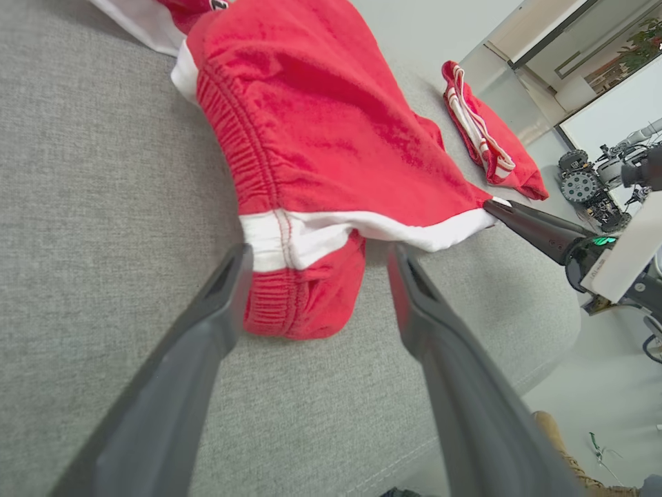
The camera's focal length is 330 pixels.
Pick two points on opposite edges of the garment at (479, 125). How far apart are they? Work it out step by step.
Physical size ~ 22.3 cm
Edges: (442, 72), (529, 197)
Size in pixels = sqrt((529 - 442)**2 + (197 - 72)**2) = 152 px
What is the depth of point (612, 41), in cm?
327.6
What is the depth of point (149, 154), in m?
0.16
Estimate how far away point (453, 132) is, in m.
0.42
